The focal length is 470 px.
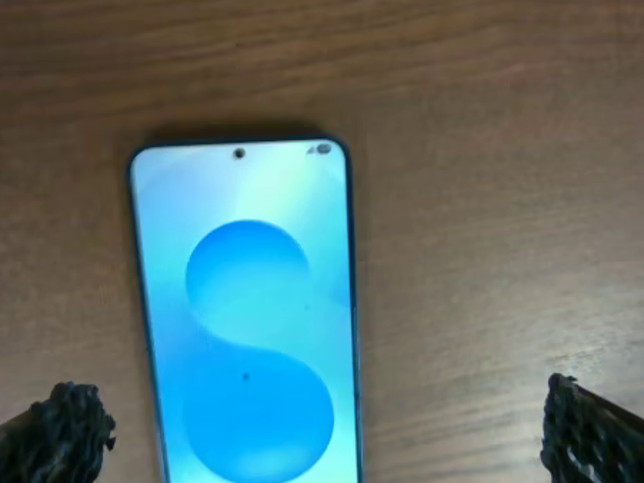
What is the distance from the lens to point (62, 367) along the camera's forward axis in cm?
17.3

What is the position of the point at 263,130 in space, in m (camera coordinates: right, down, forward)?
(-0.021, -0.040, 0.167)

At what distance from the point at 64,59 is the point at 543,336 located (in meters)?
0.208

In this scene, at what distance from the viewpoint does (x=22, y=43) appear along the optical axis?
0.156 m

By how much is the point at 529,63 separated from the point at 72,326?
0.196 meters

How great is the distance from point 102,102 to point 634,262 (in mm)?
215

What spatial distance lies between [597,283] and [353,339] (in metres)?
0.105

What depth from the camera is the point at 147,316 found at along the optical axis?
0.167 metres

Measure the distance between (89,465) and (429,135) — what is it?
0.145 meters

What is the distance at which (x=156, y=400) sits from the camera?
0.172 metres

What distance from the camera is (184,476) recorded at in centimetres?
17.7

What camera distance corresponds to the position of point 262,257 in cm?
16.5

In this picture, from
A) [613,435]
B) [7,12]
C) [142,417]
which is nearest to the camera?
[613,435]

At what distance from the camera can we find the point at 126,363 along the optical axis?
0.175m

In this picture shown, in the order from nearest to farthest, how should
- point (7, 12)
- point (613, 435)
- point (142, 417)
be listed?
point (613, 435) < point (7, 12) < point (142, 417)

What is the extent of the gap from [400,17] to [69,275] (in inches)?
5.96

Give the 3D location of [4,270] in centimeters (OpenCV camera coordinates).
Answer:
(-11.4, 1.1, 16.6)

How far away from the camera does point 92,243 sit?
0.168 meters

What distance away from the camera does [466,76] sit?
17.1 cm

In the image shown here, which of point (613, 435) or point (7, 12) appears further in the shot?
point (7, 12)

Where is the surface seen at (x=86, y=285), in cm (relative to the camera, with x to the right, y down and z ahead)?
(-8.6, 1.6, 17.0)

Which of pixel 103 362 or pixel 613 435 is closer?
pixel 613 435

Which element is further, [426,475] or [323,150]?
[426,475]
